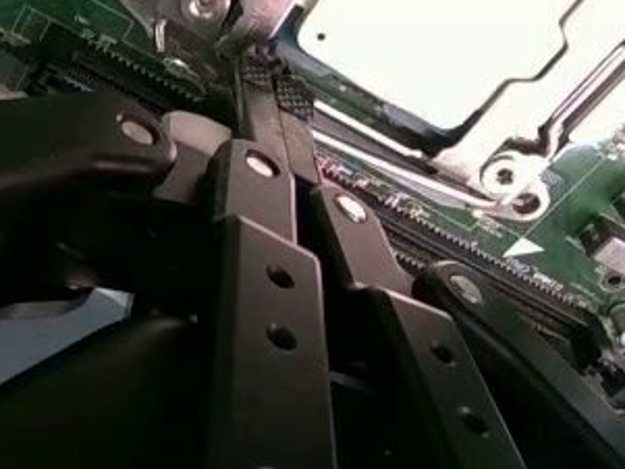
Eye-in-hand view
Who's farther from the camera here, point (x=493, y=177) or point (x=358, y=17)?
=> point (x=493, y=177)
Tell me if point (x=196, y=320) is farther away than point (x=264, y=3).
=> no
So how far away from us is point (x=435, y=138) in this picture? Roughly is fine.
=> roughly 167 millimeters
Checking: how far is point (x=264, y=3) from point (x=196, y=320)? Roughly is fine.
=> roughly 72 millimeters
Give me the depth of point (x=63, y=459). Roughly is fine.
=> roughly 69 millimeters
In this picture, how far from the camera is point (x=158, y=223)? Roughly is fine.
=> roughly 109 millimeters
